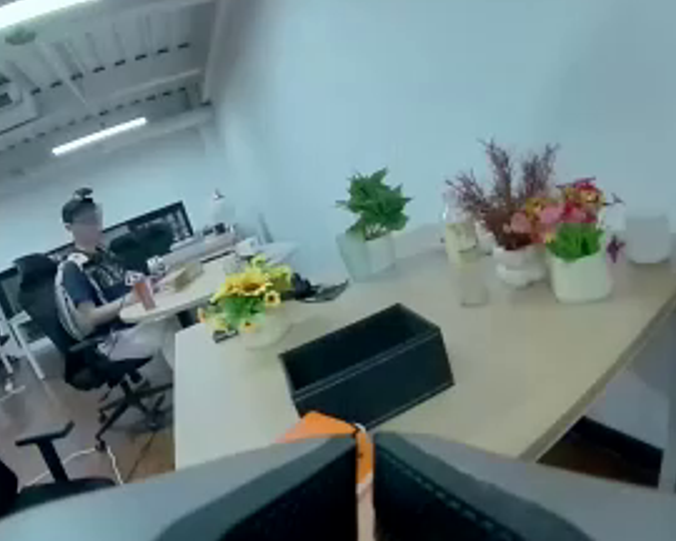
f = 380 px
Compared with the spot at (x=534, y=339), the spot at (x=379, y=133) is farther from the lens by 3.5 ft.
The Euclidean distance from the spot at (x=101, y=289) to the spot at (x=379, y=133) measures 5.8 ft.
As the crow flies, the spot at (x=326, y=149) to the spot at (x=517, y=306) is 5.6 ft.
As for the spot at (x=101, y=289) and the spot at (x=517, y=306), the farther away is the spot at (x=101, y=289).
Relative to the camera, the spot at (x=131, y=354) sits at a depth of 6.9 ft.
